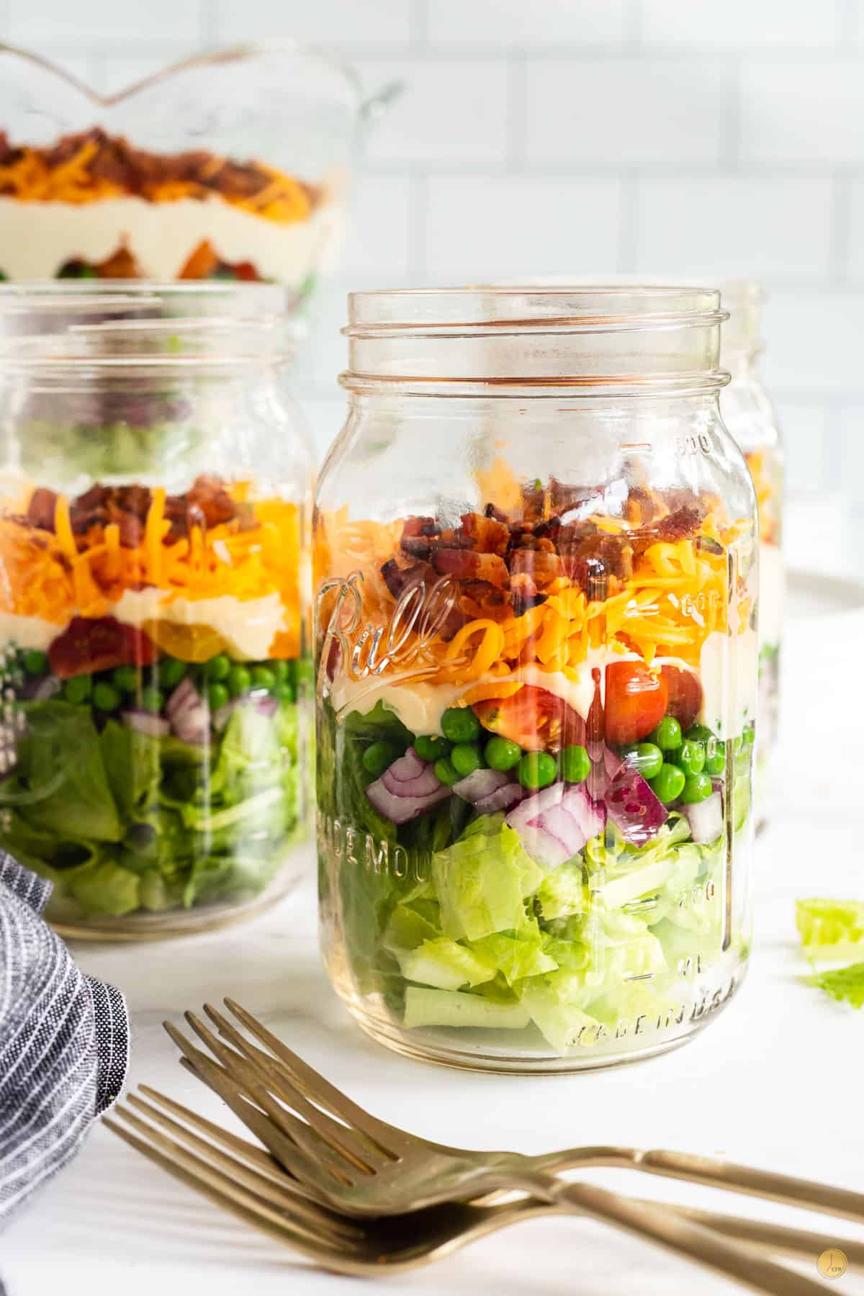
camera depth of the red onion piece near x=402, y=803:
49.1 centimetres.
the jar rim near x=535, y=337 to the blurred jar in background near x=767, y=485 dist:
17.0 centimetres.
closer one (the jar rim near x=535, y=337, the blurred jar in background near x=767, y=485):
The jar rim.
